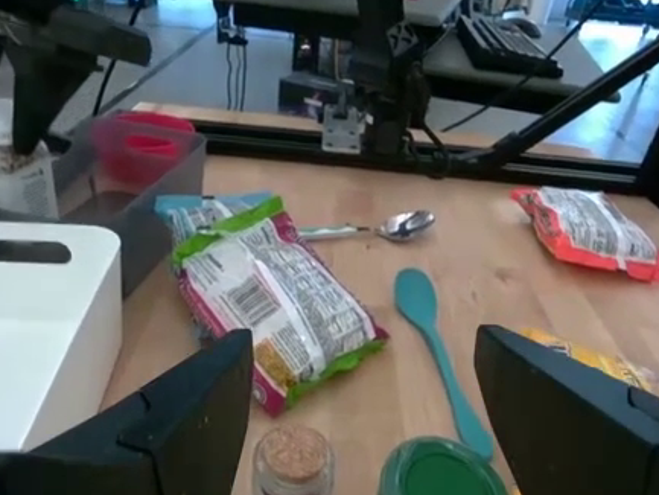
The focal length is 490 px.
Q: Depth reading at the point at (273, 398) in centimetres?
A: 30.4
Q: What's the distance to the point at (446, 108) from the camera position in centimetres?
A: 93.4
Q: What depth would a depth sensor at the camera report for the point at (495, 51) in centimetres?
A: 91.9
